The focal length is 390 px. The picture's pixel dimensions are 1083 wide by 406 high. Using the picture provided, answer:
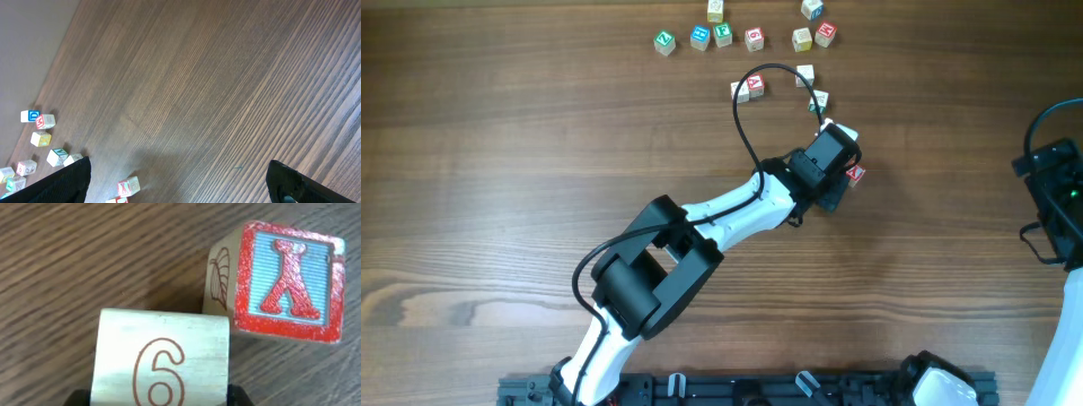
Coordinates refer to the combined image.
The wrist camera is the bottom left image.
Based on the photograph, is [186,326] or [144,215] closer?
[186,326]

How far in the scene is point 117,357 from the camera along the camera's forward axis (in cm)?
9.0

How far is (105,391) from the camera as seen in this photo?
0.089 m

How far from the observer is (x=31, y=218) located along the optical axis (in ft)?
0.399

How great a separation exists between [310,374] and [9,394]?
0.098 m

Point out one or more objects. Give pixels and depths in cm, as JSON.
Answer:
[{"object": "red-faced cube", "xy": [289, 284], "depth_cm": 10.5}]

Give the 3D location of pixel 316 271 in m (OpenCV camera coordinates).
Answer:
(0.036, -0.009, 0.106)

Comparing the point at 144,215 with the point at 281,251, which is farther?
the point at 144,215

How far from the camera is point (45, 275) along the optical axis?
12.1 cm

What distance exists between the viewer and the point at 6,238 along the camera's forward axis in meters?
0.120

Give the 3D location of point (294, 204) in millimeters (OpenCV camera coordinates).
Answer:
(41, -36, 141)

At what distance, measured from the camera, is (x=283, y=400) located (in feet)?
0.440

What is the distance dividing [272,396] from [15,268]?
0.306 ft

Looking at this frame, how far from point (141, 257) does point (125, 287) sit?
0.038ft

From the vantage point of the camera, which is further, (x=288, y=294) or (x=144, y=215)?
(x=144, y=215)

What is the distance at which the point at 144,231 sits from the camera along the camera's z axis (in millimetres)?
129

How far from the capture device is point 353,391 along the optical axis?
13.9cm
